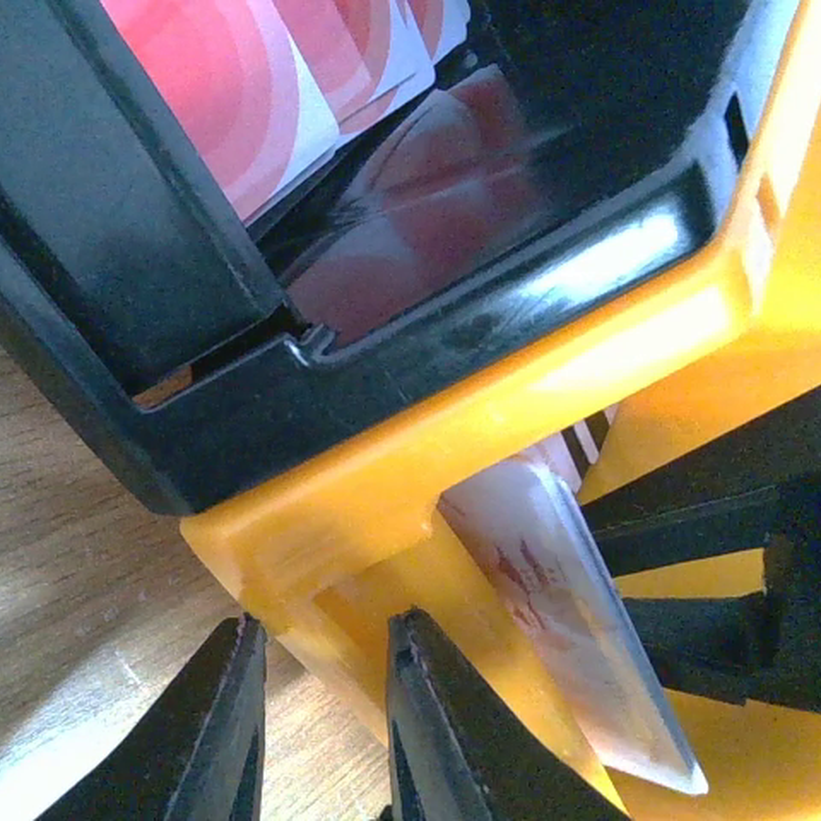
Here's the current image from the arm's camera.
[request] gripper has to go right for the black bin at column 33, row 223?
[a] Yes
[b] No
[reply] [b] No
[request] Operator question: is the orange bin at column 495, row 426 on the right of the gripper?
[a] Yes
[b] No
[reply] [a] Yes
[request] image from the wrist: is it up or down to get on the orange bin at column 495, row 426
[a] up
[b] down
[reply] [a] up
